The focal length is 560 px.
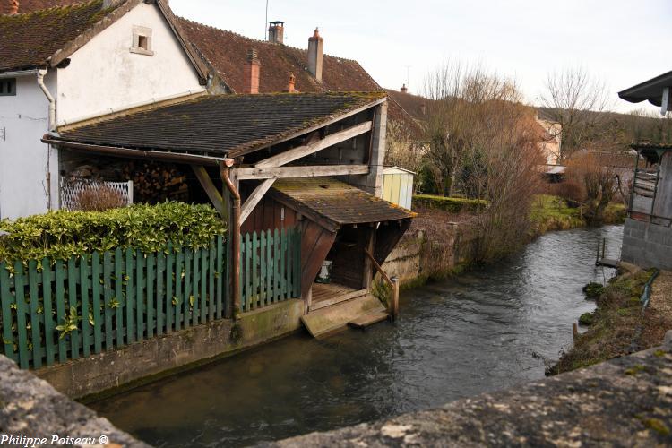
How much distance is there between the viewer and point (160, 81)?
534 inches

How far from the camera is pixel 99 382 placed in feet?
23.9

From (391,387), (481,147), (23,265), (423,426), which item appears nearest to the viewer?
(423,426)

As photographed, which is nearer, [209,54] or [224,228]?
[224,228]

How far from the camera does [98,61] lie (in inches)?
472

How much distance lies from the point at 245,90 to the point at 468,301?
36.9ft

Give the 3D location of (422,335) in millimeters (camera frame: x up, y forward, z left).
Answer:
(-2228, 11109, -1727)

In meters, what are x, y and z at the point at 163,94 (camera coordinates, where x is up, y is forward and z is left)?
(3.18, 13.64, 4.23)

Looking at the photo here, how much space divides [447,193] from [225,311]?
54.0ft

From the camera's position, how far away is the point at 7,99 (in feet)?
40.5

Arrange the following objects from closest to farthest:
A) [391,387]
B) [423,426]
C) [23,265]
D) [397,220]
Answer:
1. [423,426]
2. [23,265]
3. [391,387]
4. [397,220]

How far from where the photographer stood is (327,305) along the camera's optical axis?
1109 cm

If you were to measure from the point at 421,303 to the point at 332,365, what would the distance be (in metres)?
4.77

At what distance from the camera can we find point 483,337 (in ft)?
36.7

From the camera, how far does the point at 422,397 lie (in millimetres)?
8336

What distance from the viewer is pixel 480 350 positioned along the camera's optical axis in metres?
10.4

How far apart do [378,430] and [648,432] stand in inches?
45.4

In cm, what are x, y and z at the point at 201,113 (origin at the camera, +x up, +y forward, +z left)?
(239, 1199, 291)

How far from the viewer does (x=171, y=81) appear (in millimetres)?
13820

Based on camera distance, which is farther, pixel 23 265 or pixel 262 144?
pixel 262 144

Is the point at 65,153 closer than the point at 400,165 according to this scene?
Yes

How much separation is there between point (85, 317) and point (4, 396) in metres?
4.79

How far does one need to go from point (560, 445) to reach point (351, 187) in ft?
32.8
